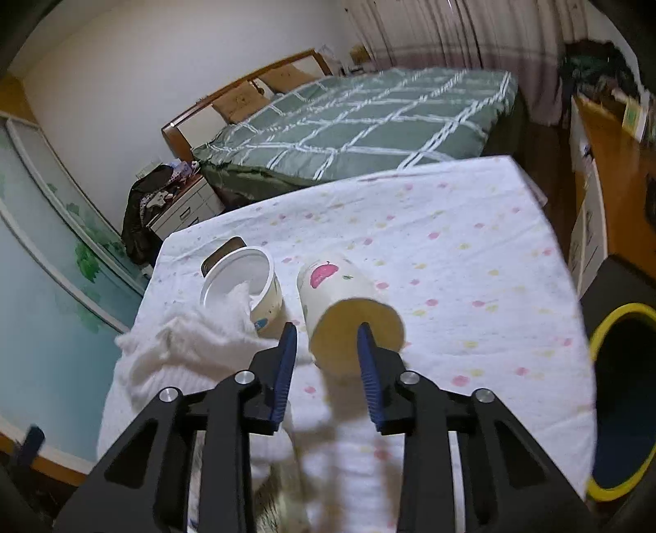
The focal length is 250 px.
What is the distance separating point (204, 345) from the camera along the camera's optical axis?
0.123 meters

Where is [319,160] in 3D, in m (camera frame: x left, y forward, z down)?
(0.024, 0.888, -0.405)

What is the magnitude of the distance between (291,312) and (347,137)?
89.6 centimetres

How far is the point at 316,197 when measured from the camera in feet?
1.081

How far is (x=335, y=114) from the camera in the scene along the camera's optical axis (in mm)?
1234

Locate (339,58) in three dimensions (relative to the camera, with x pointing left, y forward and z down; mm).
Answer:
(-169, 2352, -2641)

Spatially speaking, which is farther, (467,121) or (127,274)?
(127,274)

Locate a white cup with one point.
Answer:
[246,279]

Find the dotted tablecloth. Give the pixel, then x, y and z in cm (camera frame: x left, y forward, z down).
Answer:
[451, 246], at (-12.2, 22.3, -2.1)

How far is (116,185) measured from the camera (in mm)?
1519

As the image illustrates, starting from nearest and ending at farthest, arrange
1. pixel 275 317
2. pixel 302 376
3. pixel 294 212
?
1. pixel 302 376
2. pixel 275 317
3. pixel 294 212

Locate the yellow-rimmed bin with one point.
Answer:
(599, 336)

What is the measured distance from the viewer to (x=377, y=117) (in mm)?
980

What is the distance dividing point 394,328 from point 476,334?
8.4cm

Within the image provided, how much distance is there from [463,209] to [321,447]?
0.262m

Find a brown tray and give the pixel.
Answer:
[224,248]

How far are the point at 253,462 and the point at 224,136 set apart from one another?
7.197 feet

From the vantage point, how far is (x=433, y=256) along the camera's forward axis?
0.226m

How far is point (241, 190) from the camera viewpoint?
4.530 ft

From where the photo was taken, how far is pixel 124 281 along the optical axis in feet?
4.134

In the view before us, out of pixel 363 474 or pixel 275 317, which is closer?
pixel 363 474

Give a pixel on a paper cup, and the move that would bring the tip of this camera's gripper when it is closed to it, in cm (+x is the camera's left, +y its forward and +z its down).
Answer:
[340, 295], offset (-0.7, 0.5, -2.2)
